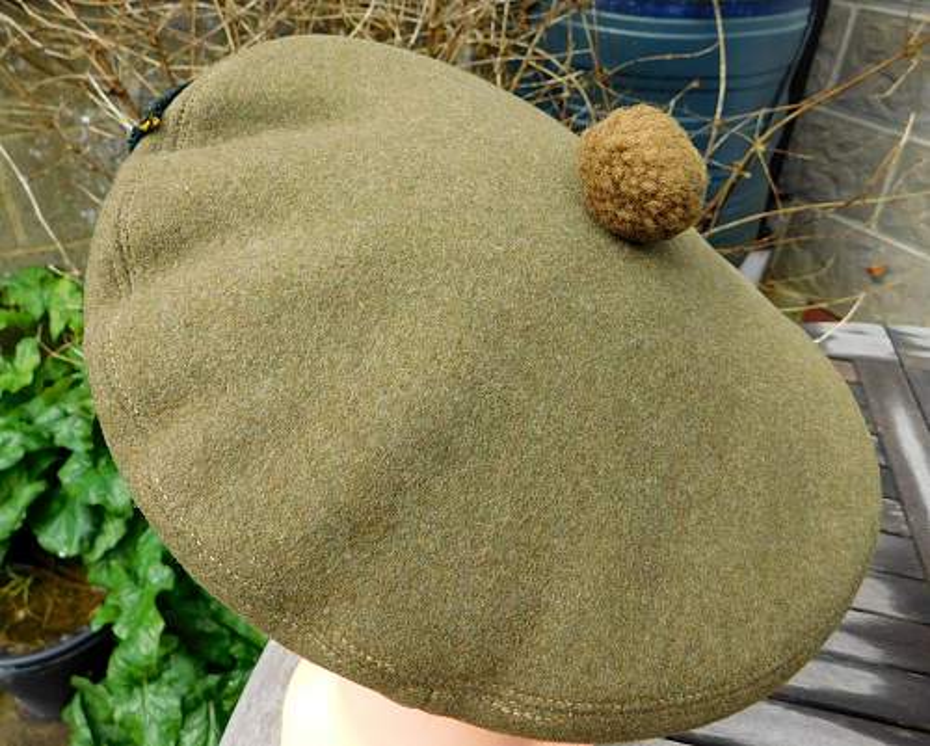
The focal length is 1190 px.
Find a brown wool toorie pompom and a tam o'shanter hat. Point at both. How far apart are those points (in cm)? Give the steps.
Brown wool toorie pompom: at (642, 175), depth ≈ 38.3 cm
Tam o'shanter hat: at (471, 400), depth ≈ 36.4 cm
Difference across the image ≈ 9.1 cm
Depth difference = 38.3 - 36.4 = 1.9 cm
Straight-line distance = √(difference across the image² + depth difference²) = √(9.1² + 1.9²) = 9.3 cm
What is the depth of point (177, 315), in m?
0.38
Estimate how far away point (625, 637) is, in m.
0.37
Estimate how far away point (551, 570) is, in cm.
36.6
